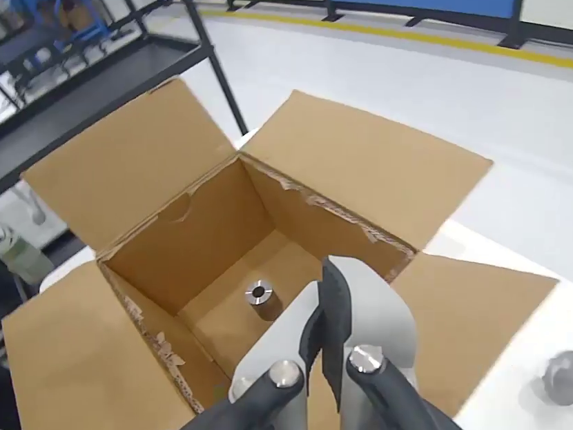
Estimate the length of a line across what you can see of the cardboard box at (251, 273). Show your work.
Physical span ≈ 49.8 cm
Edges: (13, 379), (487, 170)
Span in the image = √((487 - 13)² + (379 - 170)²) = 518 px
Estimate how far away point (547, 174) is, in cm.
135.8
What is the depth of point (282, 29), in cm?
280.4
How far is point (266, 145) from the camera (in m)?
0.438
